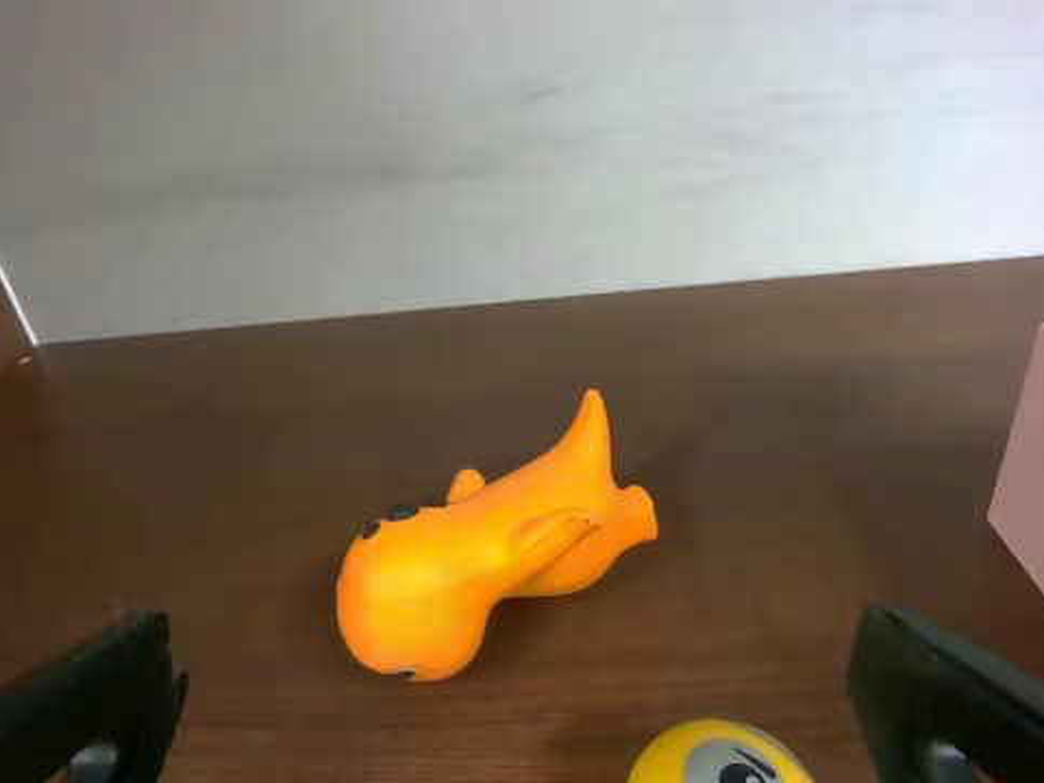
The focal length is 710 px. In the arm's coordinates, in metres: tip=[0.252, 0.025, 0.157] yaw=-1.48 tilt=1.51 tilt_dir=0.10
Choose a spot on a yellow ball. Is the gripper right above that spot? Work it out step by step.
Yellow ball: at (710, 751)
Spot straight below the gripper: below the image
Error right in the image ~ 0.040 m
Error up in the image ~ 0.054 m
Image right, in the arm's axes = (cos(yaw), sin(yaw)) = (cos(-1.48), sin(-1.48)) = (0.091, -0.996)
Image up, in the arm's axes = (-sin(yaw), cos(yaw)) = (0.996, 0.091)
Move = error right * image right + error up * image up = 0.040 * (0.091, -0.996) + 0.054 * (0.996, 0.091) = (0.057, -0.035) m
New position = tip + move = (0.252, 0.025) + (0.057, -0.035) = (0.309, -0.010) m
Length of the move = sqrt(0.057**2 + (-0.035)**2) = 0.067 m
Lined up (within 0.02 m)? 0.067 >= 0.02, so no
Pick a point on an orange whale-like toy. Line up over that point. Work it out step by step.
Orange whale-like toy: at (527, 533)
Spot straight below the gripper: below the image
Error right in the image ~ -0.011 m
Error up in the image ~ 0.152 m
Image right, in the arm's axes = (cos(yaw), sin(yaw)) = (cos(-1.48), sin(-1.48)) = (0.091, -0.996)
Image up, in the arm's axes = (-sin(yaw), cos(yaw)) = (0.996, 0.091)
Move = error right * image right + error up * image up = -0.011 * (0.091, -0.996) + 0.152 * (0.996, 0.091) = (0.150, 0.025) m
New position = tip + move = (0.252, 0.025) + (0.150, 0.025) = (0.402, 0.050) m
Length of the move = sqrt(0.150**2 + 0.025**2) = 0.152 m
Lined up before the move (within 0.02 m)? 0.152 >= 0.02, so no
